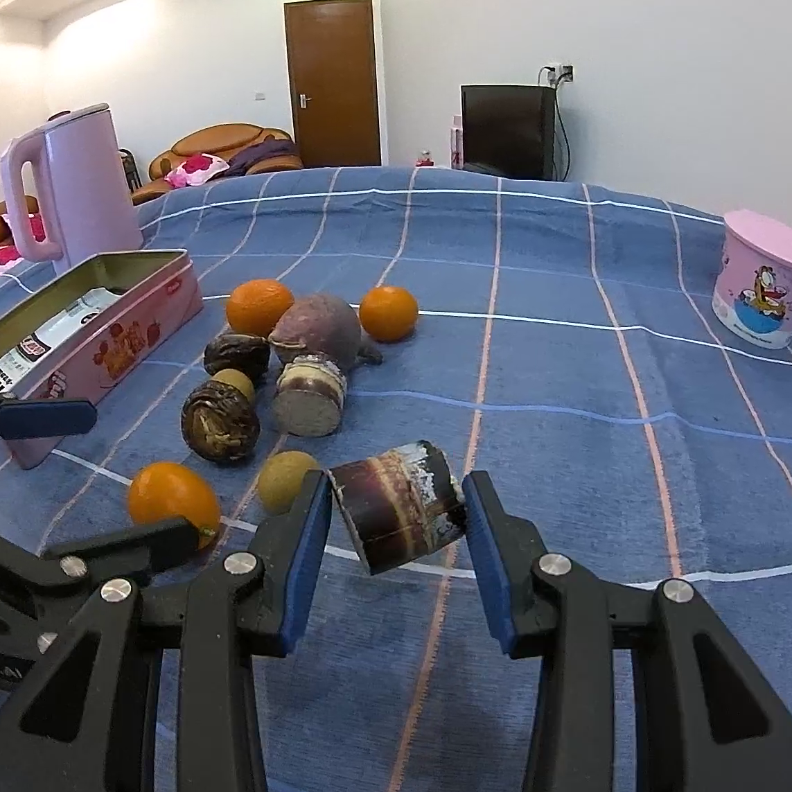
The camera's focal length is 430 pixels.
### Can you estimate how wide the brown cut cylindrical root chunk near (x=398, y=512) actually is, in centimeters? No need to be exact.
about 3 centimeters

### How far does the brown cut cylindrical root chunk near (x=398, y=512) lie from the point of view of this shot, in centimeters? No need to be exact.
about 10 centimeters

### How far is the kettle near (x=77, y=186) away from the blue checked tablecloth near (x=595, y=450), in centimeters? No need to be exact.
about 57 centimeters

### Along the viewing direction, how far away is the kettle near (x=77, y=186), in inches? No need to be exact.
about 15 inches

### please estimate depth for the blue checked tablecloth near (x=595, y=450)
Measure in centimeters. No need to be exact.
about 18 centimeters

